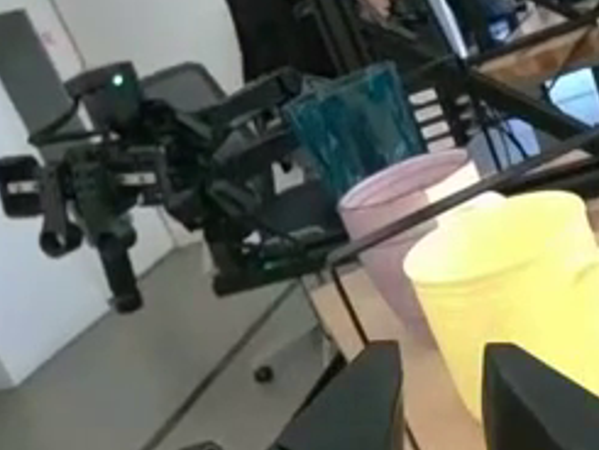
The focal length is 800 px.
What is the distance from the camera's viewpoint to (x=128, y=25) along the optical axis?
15.225 feet

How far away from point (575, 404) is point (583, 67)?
172.2 cm

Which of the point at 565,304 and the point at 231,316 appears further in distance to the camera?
the point at 231,316

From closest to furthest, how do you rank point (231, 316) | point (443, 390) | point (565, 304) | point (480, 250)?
point (565, 304), point (480, 250), point (443, 390), point (231, 316)

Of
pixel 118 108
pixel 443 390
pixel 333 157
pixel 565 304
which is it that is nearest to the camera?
pixel 565 304

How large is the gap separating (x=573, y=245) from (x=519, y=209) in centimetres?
6.7

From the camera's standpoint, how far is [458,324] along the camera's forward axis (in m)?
0.333

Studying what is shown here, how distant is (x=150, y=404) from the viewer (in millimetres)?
3044

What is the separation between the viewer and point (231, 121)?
0.915 m

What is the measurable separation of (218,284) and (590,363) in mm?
669

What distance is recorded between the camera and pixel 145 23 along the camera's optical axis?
4.594 m

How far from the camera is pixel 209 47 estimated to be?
4492mm

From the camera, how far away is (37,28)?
4.667 meters

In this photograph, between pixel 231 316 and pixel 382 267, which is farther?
pixel 231 316

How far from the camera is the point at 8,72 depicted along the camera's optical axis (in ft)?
14.491

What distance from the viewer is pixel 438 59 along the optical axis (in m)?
0.757

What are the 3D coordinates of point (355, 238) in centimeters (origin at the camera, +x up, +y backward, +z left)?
(-0.8, -47.1, -3.4)

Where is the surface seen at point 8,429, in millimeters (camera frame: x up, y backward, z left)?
(-868, -3514, 1220)

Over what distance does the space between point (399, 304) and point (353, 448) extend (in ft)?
1.347

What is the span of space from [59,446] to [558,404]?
10.607 ft

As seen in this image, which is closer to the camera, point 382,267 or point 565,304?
point 565,304

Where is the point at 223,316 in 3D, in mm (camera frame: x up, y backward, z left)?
(-417, -3683, 332)

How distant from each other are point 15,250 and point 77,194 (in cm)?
355.6
